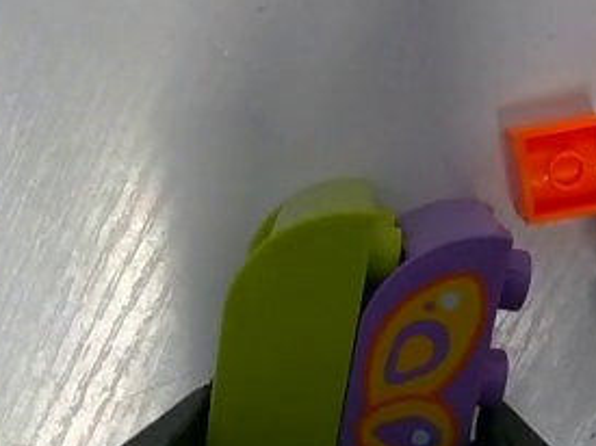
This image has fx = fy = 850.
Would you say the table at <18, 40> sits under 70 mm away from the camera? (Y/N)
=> N
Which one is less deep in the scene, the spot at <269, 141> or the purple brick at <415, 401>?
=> The purple brick at <415, 401>
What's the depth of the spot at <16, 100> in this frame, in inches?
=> About 5.8 in
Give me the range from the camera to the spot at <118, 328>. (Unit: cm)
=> About 15.4 cm
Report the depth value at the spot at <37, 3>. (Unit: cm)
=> About 14.5 cm
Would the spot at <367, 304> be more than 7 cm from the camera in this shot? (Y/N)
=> Y
